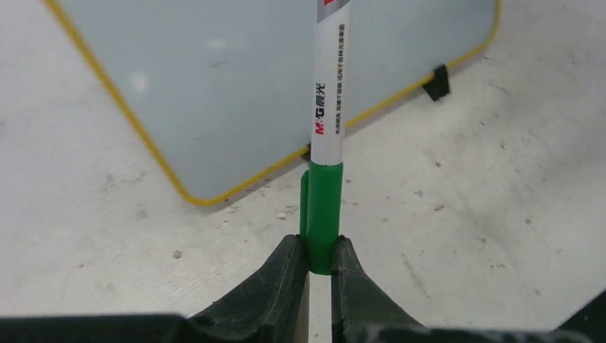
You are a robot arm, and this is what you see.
[request] What depth would a depth sensor at the camera report for the spot at (345, 20)? Reply in plain English.
[reply] Estimated at 111 millimetres.
[request] what depth is the spot at (163, 162) at
Reply in plain English.
[reply] Close to 309 millimetres.
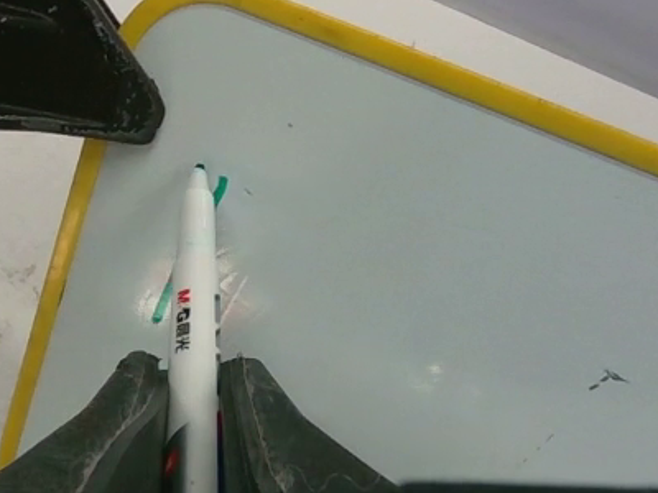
[request] What depth would a depth sensor at the camera report for the spot at (583, 153)? Reply in plain English.
[reply] Estimated at 165 millimetres.
[request] what depth is the spot at (259, 53) at
Reply in plain English.
[reply] Close to 170 millimetres.
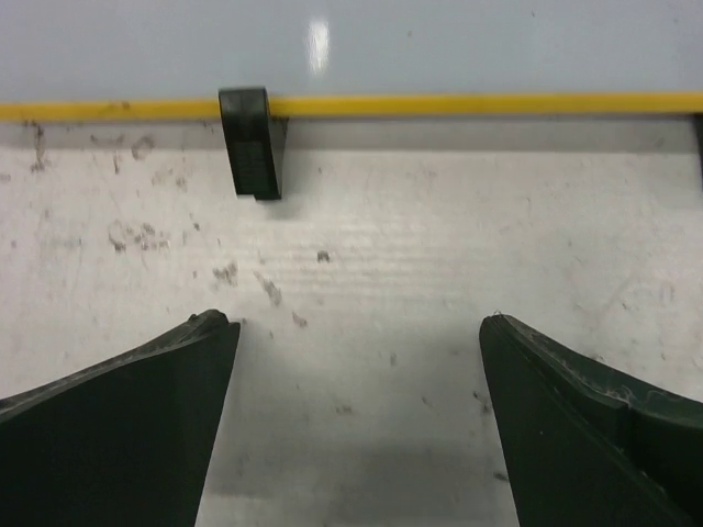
[request] What depth would a depth sensor at the camera report for the spot at (575, 170)? Reply in plain English.
[reply] Estimated at 158 millimetres.
[request] what depth is the spot at (673, 82) at
Reply in plain English.
[reply] Close to 128 millimetres.
